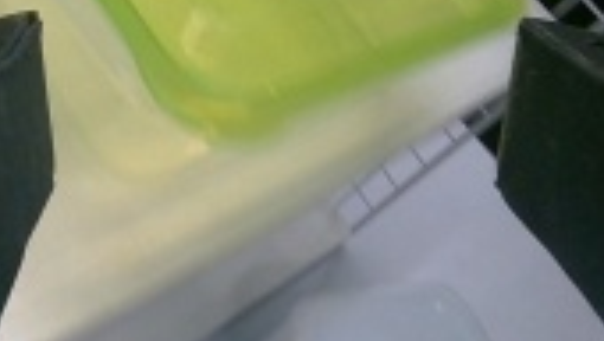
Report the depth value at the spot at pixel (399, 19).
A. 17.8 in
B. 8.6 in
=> B
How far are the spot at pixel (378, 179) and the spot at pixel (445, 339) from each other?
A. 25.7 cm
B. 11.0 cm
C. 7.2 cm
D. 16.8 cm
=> D
